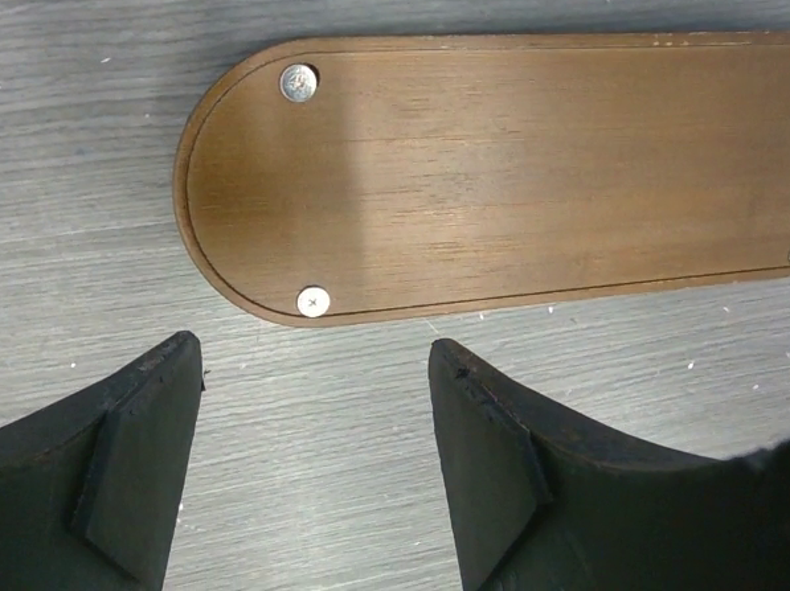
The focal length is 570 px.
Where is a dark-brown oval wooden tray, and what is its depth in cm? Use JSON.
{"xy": [496, 171], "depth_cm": 20.6}
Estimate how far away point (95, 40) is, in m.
0.191
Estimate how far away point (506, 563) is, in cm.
8.7
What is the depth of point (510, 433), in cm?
8.4
